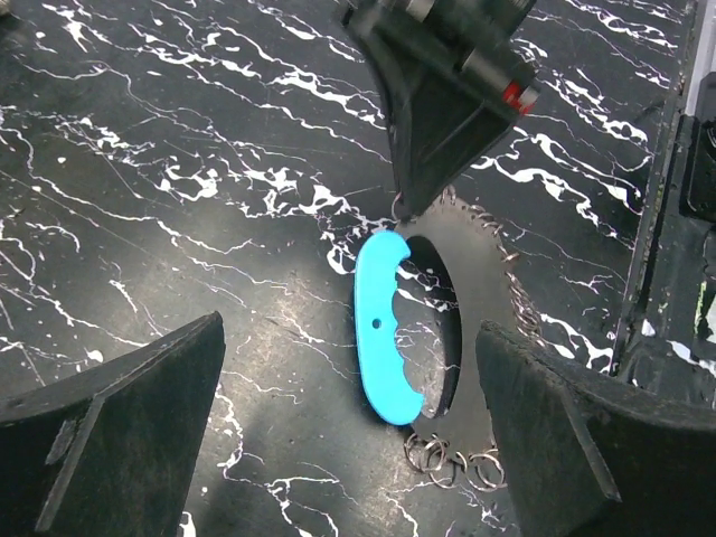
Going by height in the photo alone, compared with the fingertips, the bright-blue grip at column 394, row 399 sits lower.
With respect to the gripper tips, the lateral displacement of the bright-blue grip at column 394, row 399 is 2.8cm right.
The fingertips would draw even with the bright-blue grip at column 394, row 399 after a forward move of 2.8cm.
